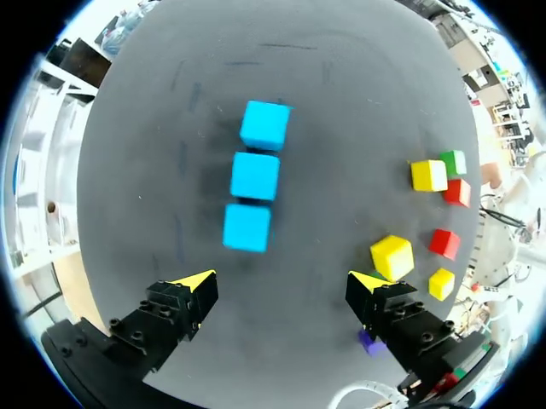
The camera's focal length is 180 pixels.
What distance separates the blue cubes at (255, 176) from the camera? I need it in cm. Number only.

11.9

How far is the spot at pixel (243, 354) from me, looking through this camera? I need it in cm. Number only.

16.5

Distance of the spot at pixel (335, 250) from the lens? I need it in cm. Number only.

15.9

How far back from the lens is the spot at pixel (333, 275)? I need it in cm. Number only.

16.2

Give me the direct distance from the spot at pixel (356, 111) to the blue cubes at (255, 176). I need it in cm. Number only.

12.2

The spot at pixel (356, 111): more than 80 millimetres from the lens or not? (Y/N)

Y

